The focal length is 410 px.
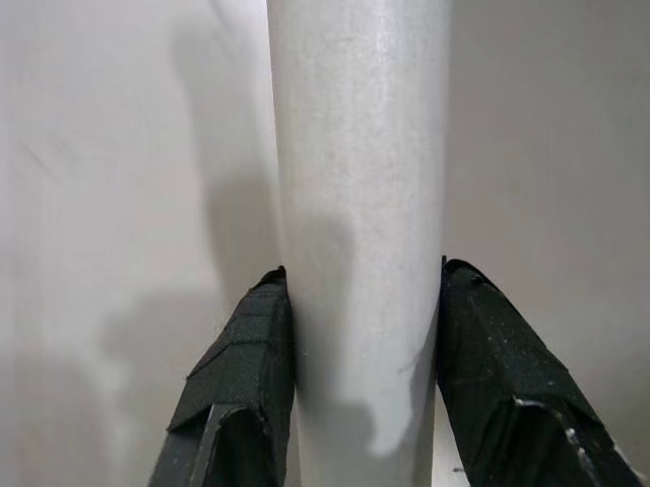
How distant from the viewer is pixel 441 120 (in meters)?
0.072

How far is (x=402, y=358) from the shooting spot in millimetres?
77

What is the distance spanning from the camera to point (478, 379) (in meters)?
0.069

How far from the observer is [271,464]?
66mm

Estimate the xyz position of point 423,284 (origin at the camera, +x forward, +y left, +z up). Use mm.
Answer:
(76, -17, -7)

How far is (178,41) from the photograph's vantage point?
0.765 ft

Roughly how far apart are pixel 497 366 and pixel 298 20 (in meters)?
0.063

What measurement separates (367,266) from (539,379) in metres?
0.031

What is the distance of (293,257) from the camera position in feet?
0.252

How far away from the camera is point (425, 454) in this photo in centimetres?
8.7

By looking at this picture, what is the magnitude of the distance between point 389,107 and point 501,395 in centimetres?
4.8

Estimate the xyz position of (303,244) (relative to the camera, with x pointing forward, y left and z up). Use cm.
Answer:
(7.4, 0.4, 0.0)

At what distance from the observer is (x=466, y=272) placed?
0.271 feet

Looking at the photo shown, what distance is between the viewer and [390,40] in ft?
0.211

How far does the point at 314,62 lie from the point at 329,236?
2.8 centimetres

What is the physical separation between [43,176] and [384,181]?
0.201m

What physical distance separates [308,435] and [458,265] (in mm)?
47

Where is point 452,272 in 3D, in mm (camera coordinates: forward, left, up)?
(84, -25, -6)
